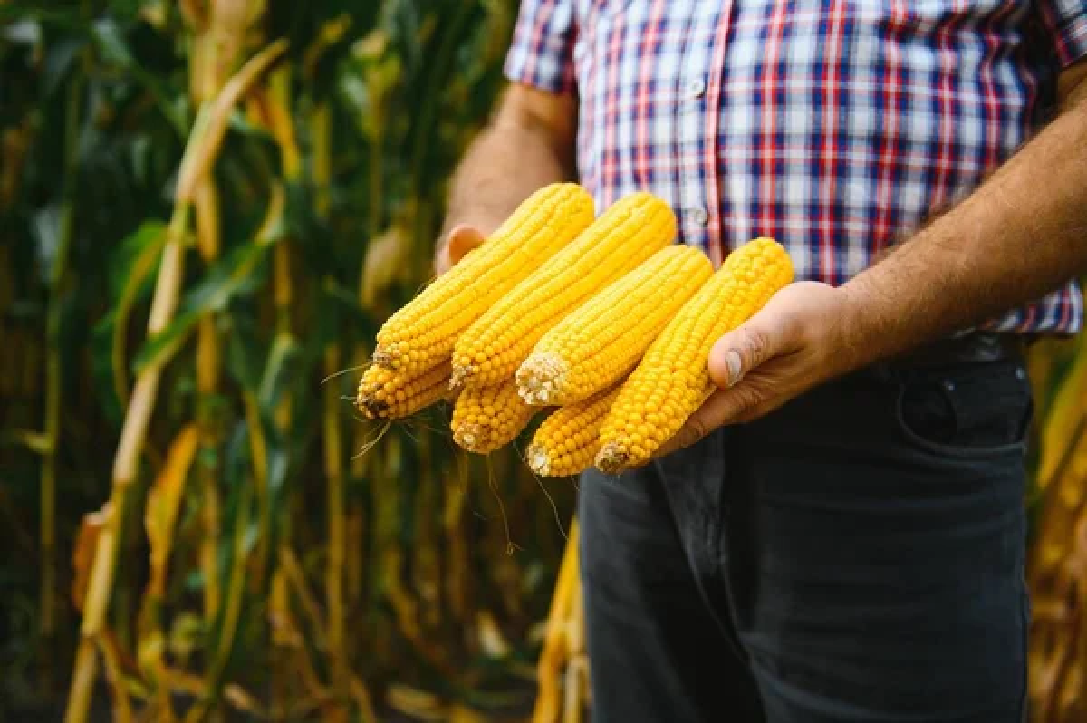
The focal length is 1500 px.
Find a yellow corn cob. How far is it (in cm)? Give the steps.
Position in the image: (687, 356)
Opposite edges: (602, 470), (774, 241)
Size in pixels = √((774 − 602)² + (470 − 241)²) = 286 px
Real size ≈ 18.9 cm
Depth = focal length × real size ÷ size in pixels = 1500 × 18.9 ÷ 286 = 99.1 cm
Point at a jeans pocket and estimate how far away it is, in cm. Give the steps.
Position in the image: (966, 408)
Opposite edges: (895, 410), (1031, 406)
Size in pixels = √((1031 − 895)² + (410 − 406)²) = 136 px
Real size ≈ 10.3 cm
Depth = focal length × real size ÷ size in pixels = 1500 × 10.3 ÷ 136 = 113.6 cm
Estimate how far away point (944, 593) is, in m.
1.147
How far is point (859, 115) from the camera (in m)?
1.118
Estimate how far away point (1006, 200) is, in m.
1.066
